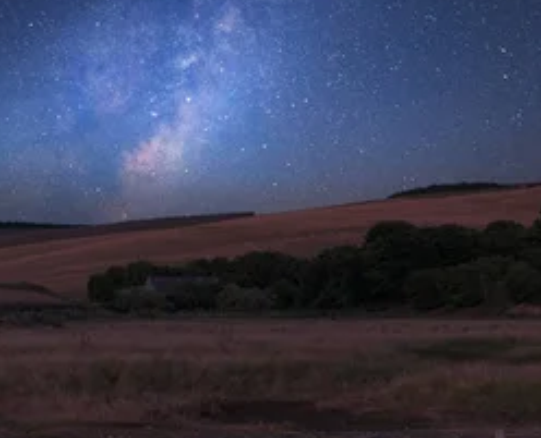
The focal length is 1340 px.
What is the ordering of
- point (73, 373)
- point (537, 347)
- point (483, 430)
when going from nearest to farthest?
1. point (483, 430)
2. point (73, 373)
3. point (537, 347)

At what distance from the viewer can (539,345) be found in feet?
142

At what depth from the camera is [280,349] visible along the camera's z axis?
41638mm

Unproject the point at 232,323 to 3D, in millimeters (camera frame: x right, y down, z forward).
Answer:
(-1767, 4775, 61605)

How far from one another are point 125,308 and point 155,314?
5.65 meters

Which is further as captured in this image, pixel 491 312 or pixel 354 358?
pixel 491 312

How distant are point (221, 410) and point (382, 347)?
1091cm

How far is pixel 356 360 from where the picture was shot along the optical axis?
39.6m

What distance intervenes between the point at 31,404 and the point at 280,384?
7.25 metres

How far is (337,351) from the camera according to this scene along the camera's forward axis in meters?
41.1

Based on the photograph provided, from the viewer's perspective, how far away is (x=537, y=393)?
32.7 metres

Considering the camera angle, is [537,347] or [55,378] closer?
[55,378]

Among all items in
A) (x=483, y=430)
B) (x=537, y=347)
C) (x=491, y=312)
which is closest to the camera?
(x=483, y=430)

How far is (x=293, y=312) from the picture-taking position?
76.2 m

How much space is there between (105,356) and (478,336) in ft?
49.8

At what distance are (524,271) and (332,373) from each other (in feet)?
114

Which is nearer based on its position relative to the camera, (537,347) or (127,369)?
(127,369)

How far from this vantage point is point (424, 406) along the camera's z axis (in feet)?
109

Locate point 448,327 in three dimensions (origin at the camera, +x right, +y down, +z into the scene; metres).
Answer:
(7.04, 4.32, 54.33)

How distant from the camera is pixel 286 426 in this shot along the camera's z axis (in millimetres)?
30998

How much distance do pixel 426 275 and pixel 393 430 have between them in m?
46.1

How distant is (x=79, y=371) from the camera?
35697 millimetres

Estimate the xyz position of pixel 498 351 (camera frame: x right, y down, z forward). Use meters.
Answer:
(7.10, 4.14, 42.86)
